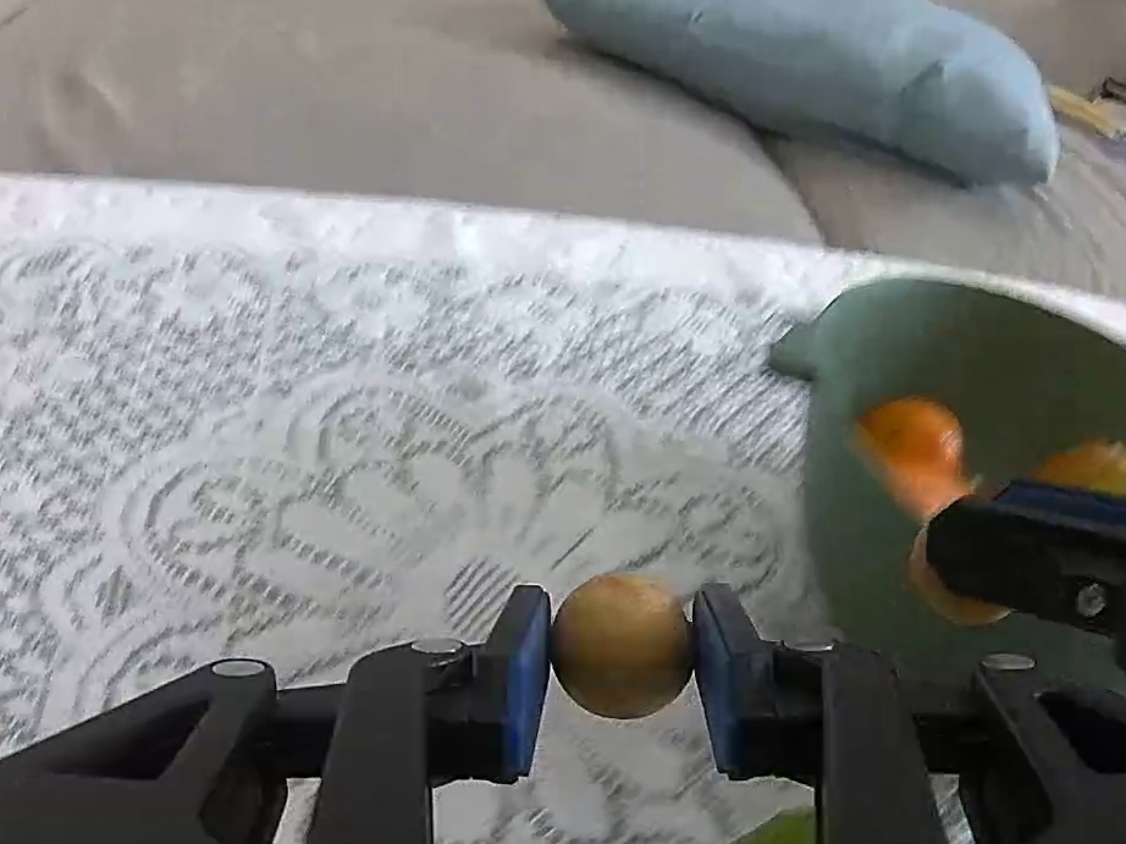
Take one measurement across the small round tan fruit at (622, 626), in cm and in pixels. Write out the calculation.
True size ≈ 2.4 cm
Endpoints: (622, 573), (622, 720)
Size in the image = 720 − 573 = 147 px
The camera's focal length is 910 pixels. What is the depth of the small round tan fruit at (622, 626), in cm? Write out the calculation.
Depth = focal length × true size / size in the image = 910 × 2.4 / 147 = 14.9 cm
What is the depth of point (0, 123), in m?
0.47
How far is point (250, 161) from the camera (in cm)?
49.1
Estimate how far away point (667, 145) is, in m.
0.65
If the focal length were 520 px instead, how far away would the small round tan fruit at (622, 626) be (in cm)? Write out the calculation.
Depth = focal length × true size / size in the image = 520 × 2.4 / 147 = 8.5 cm
